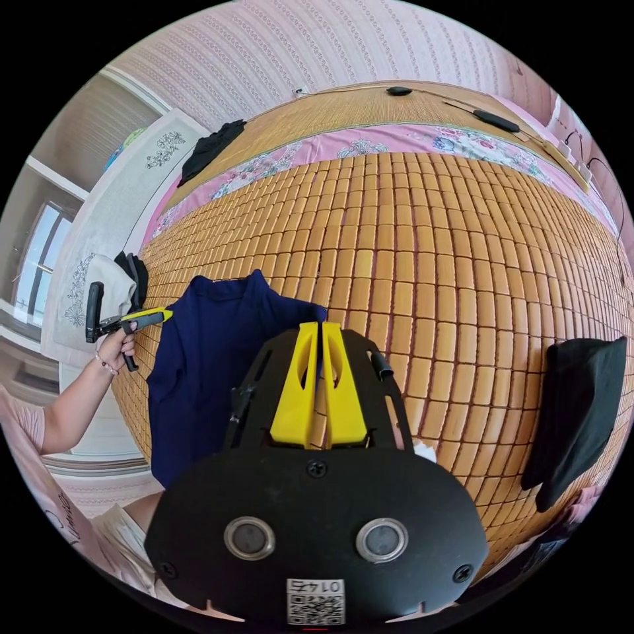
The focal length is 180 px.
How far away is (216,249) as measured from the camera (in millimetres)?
334

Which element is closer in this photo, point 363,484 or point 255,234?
point 363,484

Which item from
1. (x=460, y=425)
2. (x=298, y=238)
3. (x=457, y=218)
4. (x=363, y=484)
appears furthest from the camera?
(x=298, y=238)

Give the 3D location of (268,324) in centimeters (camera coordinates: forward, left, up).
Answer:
(22.7, 6.3, -0.2)

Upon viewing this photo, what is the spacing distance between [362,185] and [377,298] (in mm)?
193

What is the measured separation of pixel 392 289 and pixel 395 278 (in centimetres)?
1.4

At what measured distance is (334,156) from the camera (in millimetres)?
281

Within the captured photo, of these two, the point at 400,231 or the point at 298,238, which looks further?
the point at 298,238

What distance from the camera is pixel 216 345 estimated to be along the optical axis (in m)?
0.263

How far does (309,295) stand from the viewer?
0.733 feet

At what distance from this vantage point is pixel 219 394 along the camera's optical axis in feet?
0.784

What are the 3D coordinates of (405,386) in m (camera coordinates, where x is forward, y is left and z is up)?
(0.161, -0.084, -0.061)

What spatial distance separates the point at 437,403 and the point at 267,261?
11.09 inches

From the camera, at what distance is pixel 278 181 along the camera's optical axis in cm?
31.8

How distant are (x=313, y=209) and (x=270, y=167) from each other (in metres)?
0.261

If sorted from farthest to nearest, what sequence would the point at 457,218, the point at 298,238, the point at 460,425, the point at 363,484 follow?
the point at 298,238
the point at 457,218
the point at 460,425
the point at 363,484

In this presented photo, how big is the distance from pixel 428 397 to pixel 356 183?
30.9cm

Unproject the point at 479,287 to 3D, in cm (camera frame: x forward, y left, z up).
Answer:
(15.0, -17.2, 3.8)

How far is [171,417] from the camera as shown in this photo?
0.872ft

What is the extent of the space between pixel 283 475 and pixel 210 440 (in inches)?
10.82

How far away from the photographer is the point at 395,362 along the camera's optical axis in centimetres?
16.9

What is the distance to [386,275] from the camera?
0.632 feet

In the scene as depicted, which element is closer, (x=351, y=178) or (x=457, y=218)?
(x=457, y=218)
